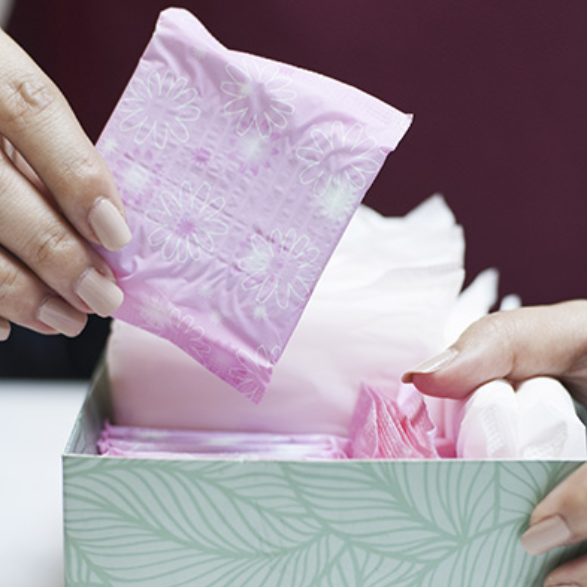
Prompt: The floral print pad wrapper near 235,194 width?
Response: The span of the floral print pad wrapper near 235,194 from edge to edge is 9.2 centimeters.

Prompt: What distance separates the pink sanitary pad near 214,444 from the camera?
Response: In this image, the depth of the pink sanitary pad near 214,444 is roughly 51.6 centimeters.

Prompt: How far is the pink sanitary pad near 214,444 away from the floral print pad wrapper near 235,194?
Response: From the pink sanitary pad near 214,444 to the floral print pad wrapper near 235,194 it is 9.1 centimeters.

